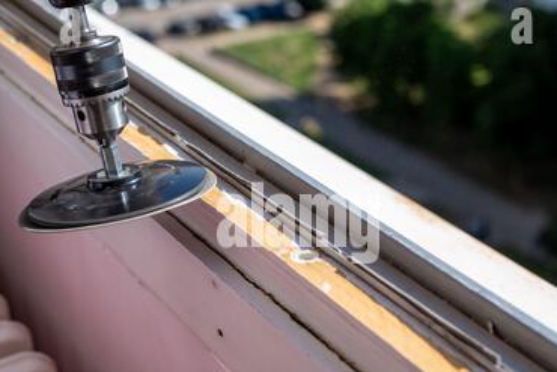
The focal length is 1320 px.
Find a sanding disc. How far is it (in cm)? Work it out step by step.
Pixel: (118, 196)
Edges: (20, 219), (214, 175)
Size in pixels = √((214 − 20)² + (219 − 175)²) = 199 px
Physical size ≈ 12.3 cm
Depth = focal length × physical size ÷ size in pixels = 1320 × 12.3 ÷ 199 = 81.6 cm
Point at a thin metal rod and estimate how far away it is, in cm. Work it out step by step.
Pixel: (112, 160)
Edges: (106, 142), (118, 178)
Size in pixels = √((118 − 106)² + (178 − 142)²) = 38 px
Physical size ≈ 2.4 cm
Depth = focal length × physical size ÷ size in pixels = 1320 × 2.4 ÷ 38 = 83.4 cm
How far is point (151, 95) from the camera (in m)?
1.010
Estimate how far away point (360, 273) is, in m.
0.782
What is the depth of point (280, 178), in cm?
87.5
